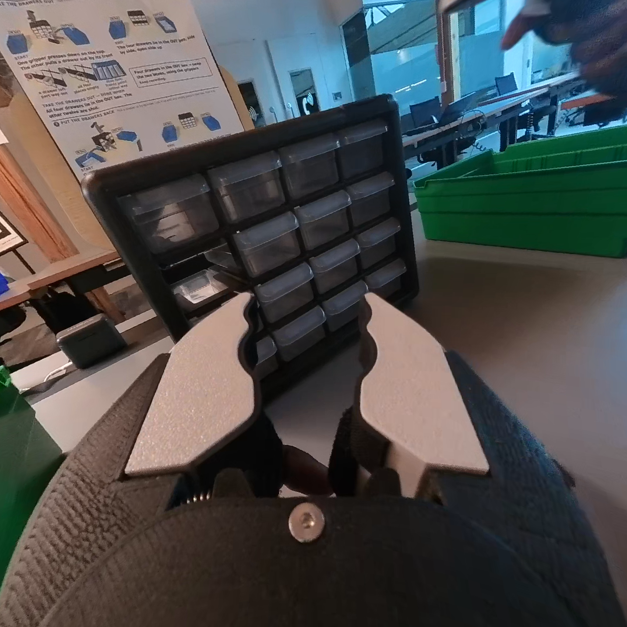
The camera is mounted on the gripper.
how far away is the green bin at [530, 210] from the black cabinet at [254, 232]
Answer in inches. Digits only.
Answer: 13.7
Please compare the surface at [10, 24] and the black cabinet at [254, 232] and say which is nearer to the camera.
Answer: black cabinet at [254, 232]
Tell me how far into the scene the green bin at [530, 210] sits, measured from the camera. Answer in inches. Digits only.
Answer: 14.6
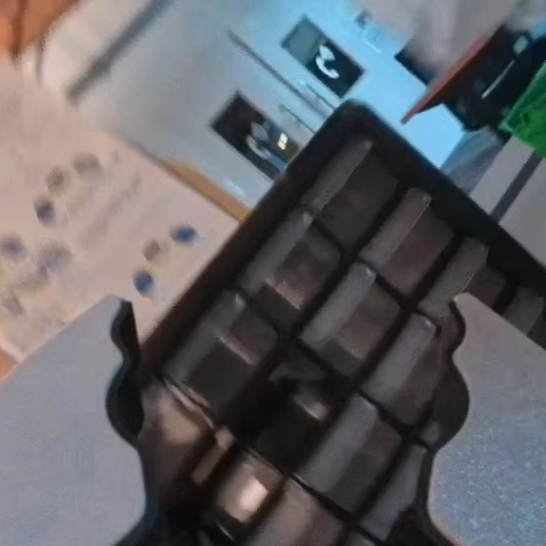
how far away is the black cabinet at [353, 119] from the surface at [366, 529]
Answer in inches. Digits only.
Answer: 9.0
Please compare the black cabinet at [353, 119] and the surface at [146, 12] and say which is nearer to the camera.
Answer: black cabinet at [353, 119]
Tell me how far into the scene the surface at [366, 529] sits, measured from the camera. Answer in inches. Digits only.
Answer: 11.1
